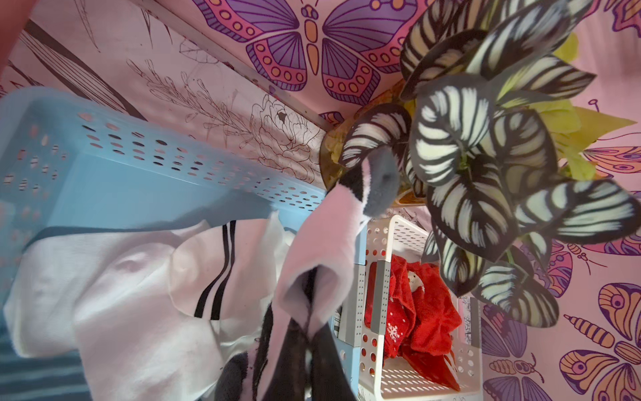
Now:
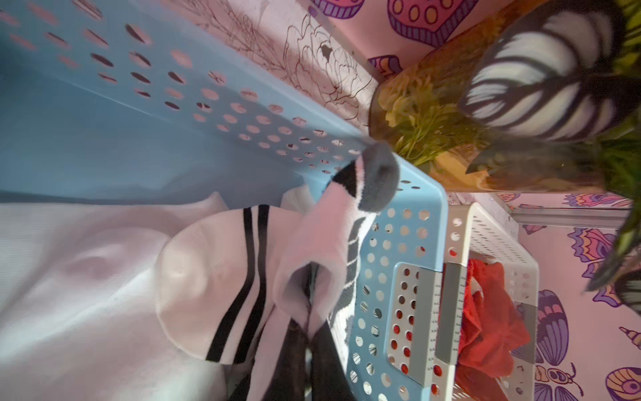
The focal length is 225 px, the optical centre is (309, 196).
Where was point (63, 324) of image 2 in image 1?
[114, 299]
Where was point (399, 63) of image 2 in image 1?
[341, 116]
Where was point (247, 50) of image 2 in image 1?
[224, 125]
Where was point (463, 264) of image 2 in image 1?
[387, 260]
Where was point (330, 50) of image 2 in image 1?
[285, 115]
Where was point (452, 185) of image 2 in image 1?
hidden
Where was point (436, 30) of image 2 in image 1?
[359, 95]
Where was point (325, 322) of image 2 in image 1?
on the gripper
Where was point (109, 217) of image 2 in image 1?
[137, 238]
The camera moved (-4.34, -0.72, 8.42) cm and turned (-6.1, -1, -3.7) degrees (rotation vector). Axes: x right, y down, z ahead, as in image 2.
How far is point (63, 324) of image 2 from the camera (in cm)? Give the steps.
Match in image 1: (114, 299)
Lens distortion: small, but non-square pixels can throw off triangulation
Estimated depth ≈ 10.1 cm
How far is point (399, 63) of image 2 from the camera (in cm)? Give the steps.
Match in image 1: (341, 116)
Lens distortion: small, but non-square pixels can throw off triangulation
Estimated depth ≈ 27.9 cm
